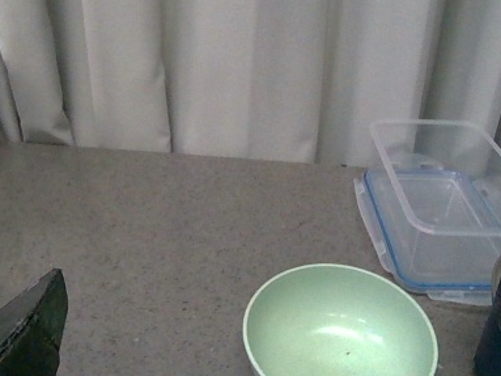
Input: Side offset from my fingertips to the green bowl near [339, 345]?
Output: Right: 8.1 centimeters.
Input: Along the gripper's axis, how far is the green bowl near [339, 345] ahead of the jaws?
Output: 21.2 centimeters.
